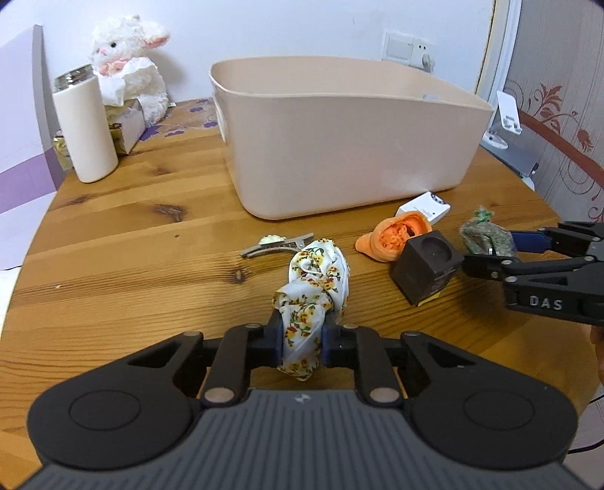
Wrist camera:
Which is at less depth: the wooden table at (132, 256) or the plush lamb at (128, 72)?
the wooden table

Please tell me whether the point at (364, 427) or the point at (143, 196) is farther from the camera.
the point at (143, 196)

Estimate how far from the lens the beige bin at (347, 147) is.
20.0 centimeters

So how far is the beige bin at (347, 147) from the wooden table at (132, 256)?
19.9 centimeters

what is distance between the white tumbler at (87, 128) and the floral scrunchie at (315, 287)
32.5 centimeters

Please report the distance between the lens and the floral scrunchie at (315, 287).
14.1 centimeters

Depth estimate for the white tumbler at (87, 128), please.
24.0 centimeters

Estimate the camera's range to the metal hair clip at (278, 243).
22.5 centimeters

